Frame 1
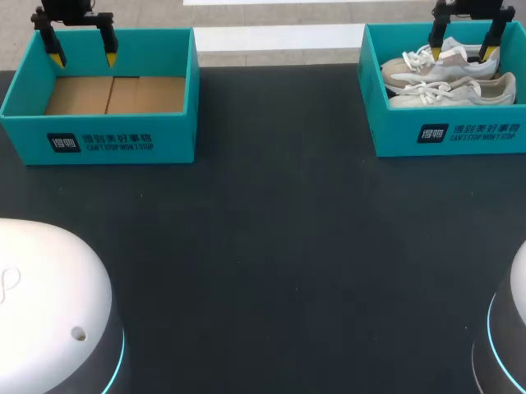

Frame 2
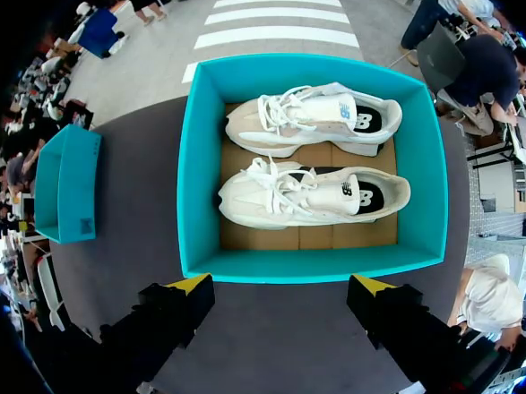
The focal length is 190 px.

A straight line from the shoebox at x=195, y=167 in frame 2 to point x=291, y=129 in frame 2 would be 14.2 cm long.
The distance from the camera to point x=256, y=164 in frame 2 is 26.7 cm.
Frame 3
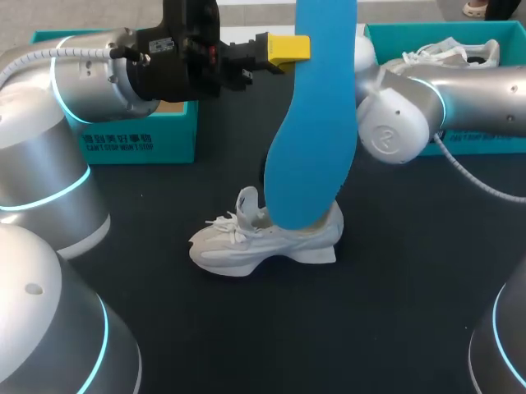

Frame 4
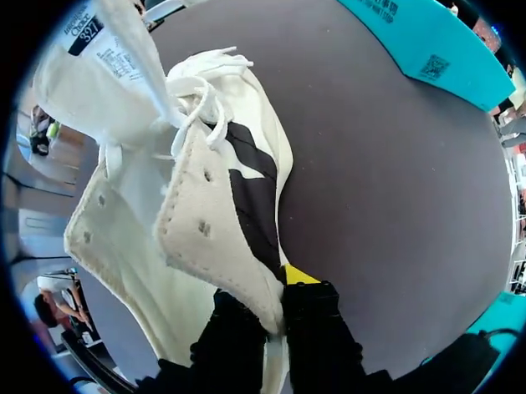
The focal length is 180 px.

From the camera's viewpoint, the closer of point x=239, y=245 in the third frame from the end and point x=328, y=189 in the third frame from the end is point x=328, y=189 in the third frame from the end.
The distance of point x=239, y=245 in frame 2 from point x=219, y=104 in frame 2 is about 26.0 cm.
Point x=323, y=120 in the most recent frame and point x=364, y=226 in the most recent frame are 10.3 cm apart.
